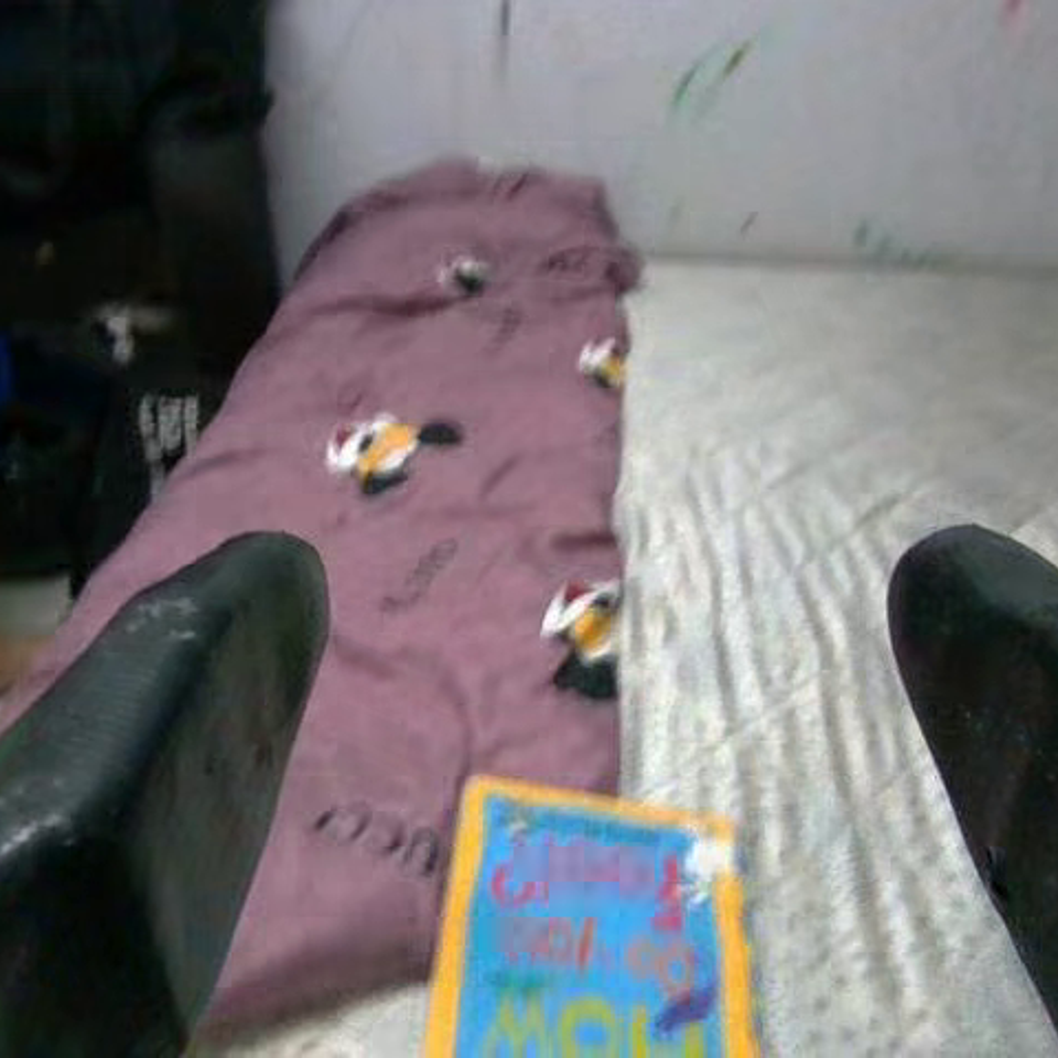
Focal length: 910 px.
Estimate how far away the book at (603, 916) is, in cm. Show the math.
Actual span ≈ 15.4 cm
Edge pixels: (444, 916), (741, 916)
Span in the image = 741 − 444 = 297 px
Distance from the camera = focal length × actual span / span in the image = 910 × 15.4 / 297 = 47.2 cm
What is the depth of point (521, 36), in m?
1.286
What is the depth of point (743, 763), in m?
0.572
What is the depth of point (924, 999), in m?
0.445
